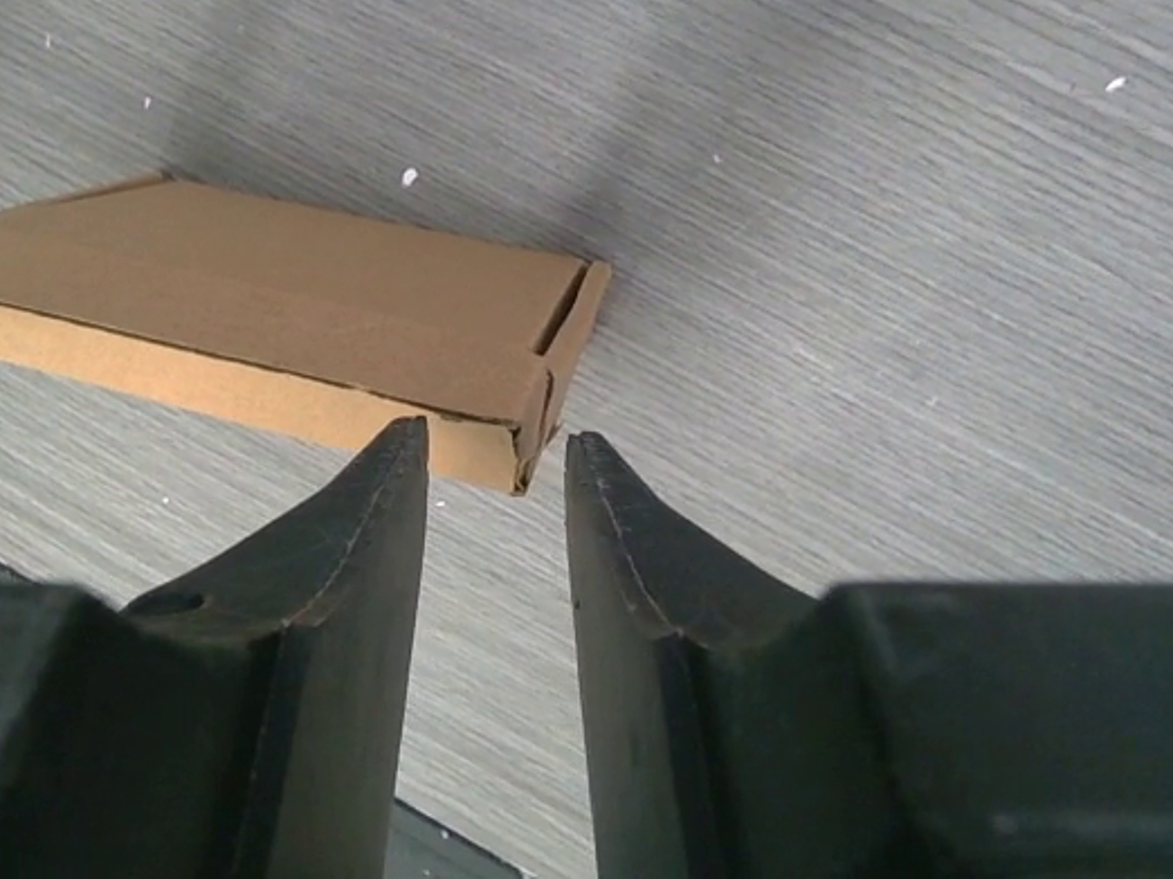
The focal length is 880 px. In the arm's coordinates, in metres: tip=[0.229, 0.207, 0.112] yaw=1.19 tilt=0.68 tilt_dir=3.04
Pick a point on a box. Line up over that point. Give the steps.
Box: at (259, 311)
Going straight down, the gripper lands at: (493, 442)
Gap right in the picture ≈ -0.047 m
Gap up in the picture ≈ 0.019 m
Picture right, in the arm's axes = (cos(yaw), sin(yaw)) = (cos(1.19), sin(1.19)) = (0.372, 0.928)
Picture up, in the arm's axes = (-sin(yaw), cos(yaw)) = (-0.928, 0.372)
Move = gap right × picture right + gap up × picture up = -0.047 × (0.372, 0.928) + 0.019 × (-0.928, 0.372) = (-0.035, -0.037) m
Target = tip + move = (0.229, 0.207) + (-0.035, -0.037) = (0.194, 0.170) m
Distance to move = √((-0.035)² + (-0.037)²) = 0.051 m
Already lined up (within 0.02 m)? 0.051 ≥ 0.02, so no
